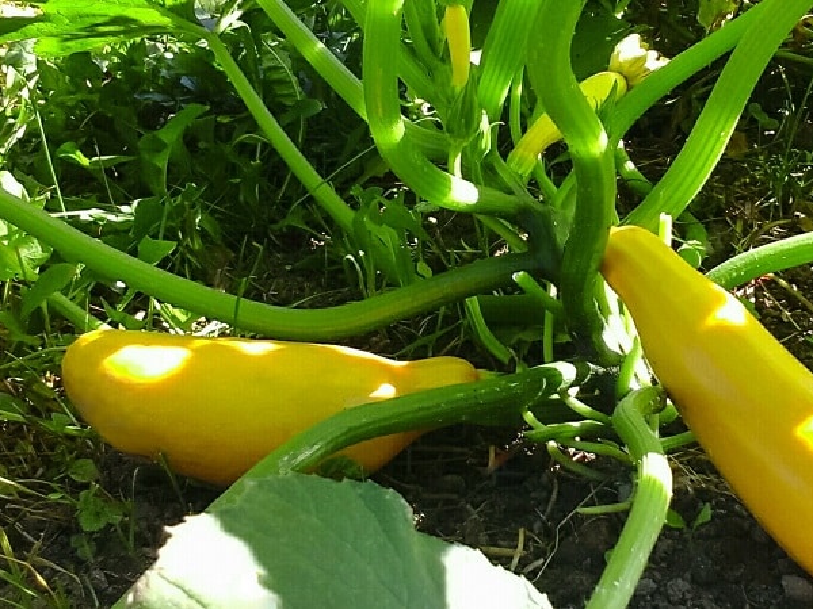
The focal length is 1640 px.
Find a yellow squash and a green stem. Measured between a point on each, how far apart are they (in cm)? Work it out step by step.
Yellow squash: pixel (233, 395), depth ≈ 80.9 cm
Green stem: pixel (413, 417), depth ≈ 78.6 cm
Difference across the image ≈ 9.1 cm
Depth difference = 80.9 - 78.6 = 2.3 cm
Straight-line distance = √(difference across the image² + depth difference²) = √(9.1² + 2.3²) = 9.4 cm
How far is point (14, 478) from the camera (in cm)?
85.2
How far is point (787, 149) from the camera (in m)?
1.038
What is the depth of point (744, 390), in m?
0.763
